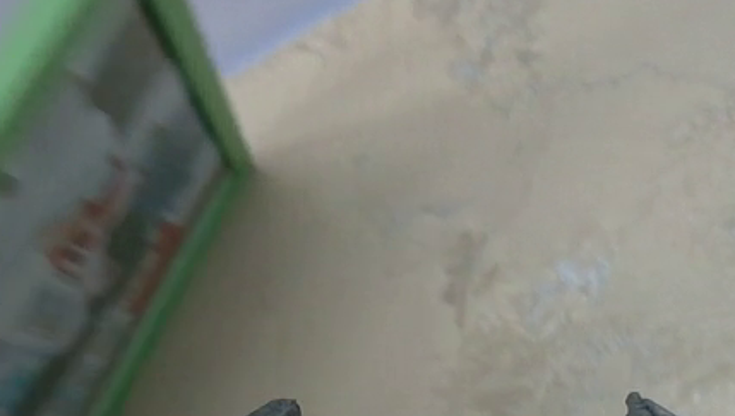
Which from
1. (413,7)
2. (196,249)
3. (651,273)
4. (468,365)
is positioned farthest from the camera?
(413,7)

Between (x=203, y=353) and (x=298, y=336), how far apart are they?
3.45 inches

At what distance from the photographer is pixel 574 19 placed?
577 millimetres

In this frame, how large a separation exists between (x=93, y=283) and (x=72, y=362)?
5.8 cm

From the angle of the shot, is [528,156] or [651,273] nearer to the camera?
[651,273]

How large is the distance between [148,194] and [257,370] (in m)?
0.151

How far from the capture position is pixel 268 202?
63.8 cm

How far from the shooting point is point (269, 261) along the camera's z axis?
0.608m

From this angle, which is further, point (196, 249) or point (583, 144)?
point (196, 249)

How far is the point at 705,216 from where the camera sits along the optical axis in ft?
1.477

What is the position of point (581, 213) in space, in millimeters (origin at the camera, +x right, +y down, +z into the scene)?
(145, 3, 493)

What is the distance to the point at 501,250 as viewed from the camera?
0.509 meters

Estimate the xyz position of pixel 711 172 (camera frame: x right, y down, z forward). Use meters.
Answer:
(0.223, -0.024, 0.462)

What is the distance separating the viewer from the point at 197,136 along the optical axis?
0.540 meters

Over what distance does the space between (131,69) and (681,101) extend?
0.348 m

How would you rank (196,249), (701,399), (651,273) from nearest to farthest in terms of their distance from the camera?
1. (701,399)
2. (651,273)
3. (196,249)

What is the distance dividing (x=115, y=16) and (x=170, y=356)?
0.299 metres

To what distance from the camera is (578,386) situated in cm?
43.7

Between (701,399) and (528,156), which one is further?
(528,156)

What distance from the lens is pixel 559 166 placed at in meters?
0.520

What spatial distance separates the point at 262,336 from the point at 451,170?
0.190 meters

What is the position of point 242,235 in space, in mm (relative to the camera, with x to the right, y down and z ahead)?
(-101, 24, 635)

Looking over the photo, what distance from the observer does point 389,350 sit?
1.686 ft
